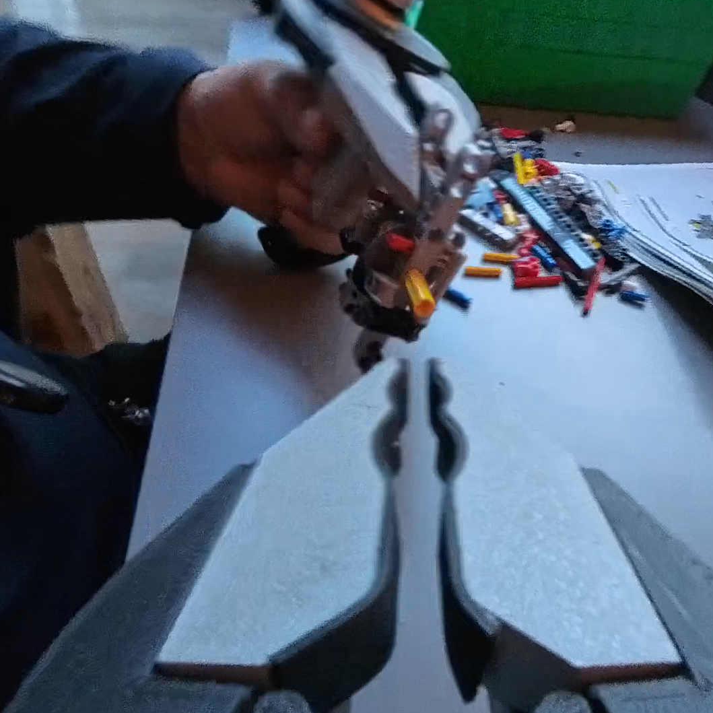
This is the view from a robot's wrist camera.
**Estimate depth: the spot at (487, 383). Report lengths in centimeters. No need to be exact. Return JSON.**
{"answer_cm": 26}

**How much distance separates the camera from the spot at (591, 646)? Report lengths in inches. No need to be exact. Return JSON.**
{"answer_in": 2}

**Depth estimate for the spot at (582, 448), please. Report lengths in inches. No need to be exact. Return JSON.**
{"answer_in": 9}

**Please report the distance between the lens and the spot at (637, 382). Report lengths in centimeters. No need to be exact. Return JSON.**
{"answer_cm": 26}

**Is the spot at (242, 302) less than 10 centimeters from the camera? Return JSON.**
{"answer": false}

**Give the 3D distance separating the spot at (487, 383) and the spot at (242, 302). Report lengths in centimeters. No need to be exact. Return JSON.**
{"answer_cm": 14}

